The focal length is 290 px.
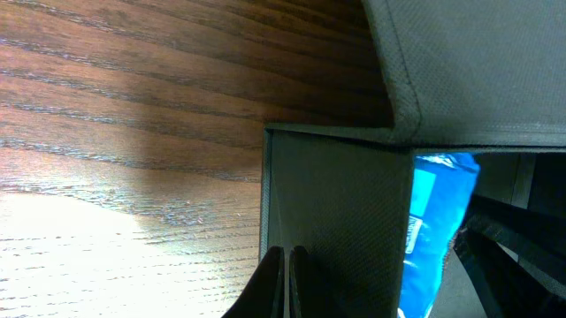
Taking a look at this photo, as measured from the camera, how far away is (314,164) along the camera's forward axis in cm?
8.9

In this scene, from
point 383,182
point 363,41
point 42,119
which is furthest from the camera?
point 363,41

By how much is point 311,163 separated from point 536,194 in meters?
0.18

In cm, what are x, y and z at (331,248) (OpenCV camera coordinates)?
(1.3, 2.5, 8.0)

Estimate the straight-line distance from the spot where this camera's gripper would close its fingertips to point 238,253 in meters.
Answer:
0.04

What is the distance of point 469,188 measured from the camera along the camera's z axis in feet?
0.36

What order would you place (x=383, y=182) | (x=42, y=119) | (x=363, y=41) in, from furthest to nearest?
1. (x=363, y=41)
2. (x=42, y=119)
3. (x=383, y=182)

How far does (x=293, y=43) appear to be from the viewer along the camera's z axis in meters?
0.12

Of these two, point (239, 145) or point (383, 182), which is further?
point (239, 145)

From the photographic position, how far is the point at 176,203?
11.8 cm

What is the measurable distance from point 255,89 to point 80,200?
0.08 meters

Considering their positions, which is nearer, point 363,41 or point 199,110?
point 199,110

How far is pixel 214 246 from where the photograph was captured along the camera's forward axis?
0.414 feet

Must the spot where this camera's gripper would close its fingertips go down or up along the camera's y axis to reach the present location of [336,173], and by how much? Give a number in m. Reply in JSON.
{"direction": "up", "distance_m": 0.030}

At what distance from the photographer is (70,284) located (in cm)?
10.8

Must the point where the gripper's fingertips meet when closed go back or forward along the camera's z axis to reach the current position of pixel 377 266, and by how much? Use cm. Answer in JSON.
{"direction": "back", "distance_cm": 3.1}

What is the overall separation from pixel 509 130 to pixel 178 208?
0.366 feet

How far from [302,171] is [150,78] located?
66 mm

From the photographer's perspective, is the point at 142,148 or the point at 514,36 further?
the point at 142,148

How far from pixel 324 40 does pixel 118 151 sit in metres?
0.10

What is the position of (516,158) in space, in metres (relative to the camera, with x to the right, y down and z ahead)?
(0.147, -0.001, 0.181)

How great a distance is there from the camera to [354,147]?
0.07m

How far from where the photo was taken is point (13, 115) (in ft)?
0.31

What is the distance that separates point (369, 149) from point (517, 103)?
0.04 metres

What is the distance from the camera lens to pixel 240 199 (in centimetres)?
12.7

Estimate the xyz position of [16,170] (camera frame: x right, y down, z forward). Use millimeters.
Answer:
(-91, 4, 96)

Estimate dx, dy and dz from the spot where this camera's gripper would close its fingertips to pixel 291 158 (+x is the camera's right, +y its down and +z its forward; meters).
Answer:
(0.003, -0.034, 0.011)
